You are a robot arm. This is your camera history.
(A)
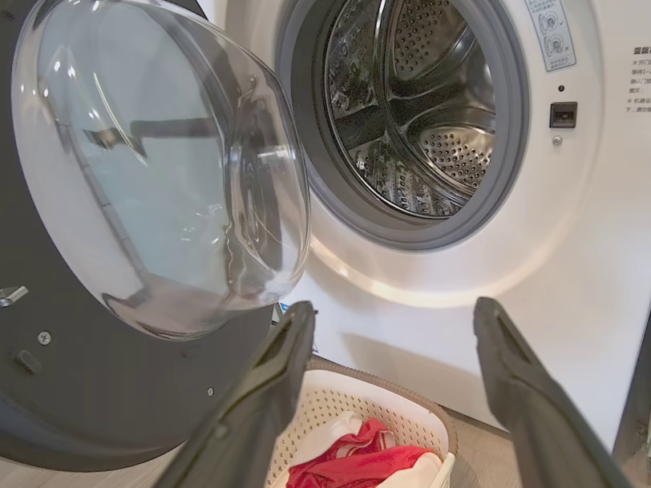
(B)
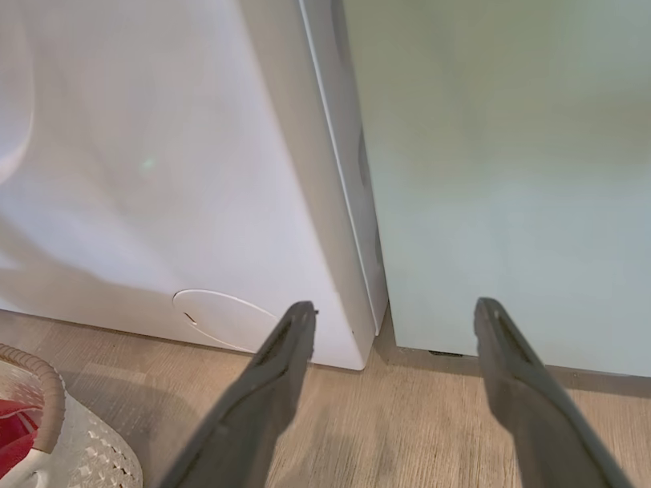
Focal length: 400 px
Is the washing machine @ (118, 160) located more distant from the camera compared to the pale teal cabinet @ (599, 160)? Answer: Yes.
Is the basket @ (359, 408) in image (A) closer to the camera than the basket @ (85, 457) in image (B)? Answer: No.
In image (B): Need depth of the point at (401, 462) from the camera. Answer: 34.1 centimetres.
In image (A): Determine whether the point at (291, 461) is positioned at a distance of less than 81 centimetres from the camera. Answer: Yes.
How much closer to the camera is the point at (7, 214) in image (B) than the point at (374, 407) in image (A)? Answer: 22.7 centimetres.
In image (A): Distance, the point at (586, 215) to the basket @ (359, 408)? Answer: 41.0 centimetres.
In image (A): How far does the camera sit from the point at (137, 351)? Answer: 26.0 centimetres.
